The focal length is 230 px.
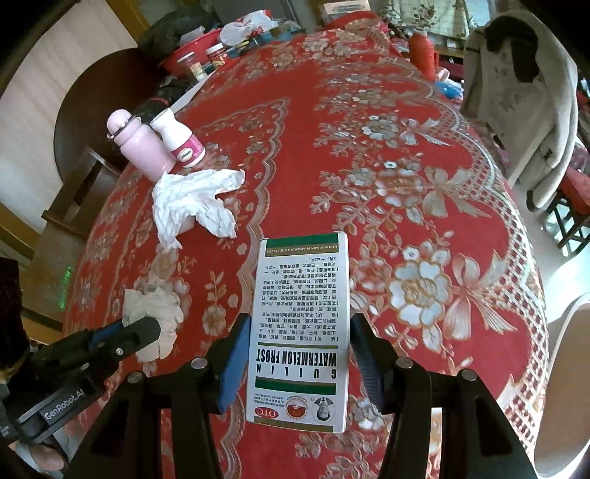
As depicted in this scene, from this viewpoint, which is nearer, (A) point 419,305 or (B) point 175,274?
(A) point 419,305

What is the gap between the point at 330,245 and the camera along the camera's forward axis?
0.391ft

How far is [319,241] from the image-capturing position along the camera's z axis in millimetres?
121

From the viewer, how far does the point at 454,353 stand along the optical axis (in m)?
0.123

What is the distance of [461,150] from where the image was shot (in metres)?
0.189

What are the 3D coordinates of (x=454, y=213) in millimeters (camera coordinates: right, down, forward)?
(141, -44, 165)

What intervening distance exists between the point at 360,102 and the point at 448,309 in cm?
31.2

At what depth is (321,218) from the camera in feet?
0.669

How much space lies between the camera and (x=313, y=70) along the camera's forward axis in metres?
0.395

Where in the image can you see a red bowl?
(201,48)

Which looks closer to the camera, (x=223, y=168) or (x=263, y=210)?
(x=263, y=210)

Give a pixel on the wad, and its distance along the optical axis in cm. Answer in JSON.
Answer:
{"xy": [155, 310], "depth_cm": 14.1}

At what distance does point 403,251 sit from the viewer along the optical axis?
167mm

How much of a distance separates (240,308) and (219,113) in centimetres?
46.2

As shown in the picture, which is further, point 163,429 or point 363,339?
point 163,429

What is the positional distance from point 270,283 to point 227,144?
305 millimetres

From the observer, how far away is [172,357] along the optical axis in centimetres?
19.0

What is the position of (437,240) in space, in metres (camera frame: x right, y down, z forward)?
(0.116, -0.018, 0.161)

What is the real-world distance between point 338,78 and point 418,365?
488 mm
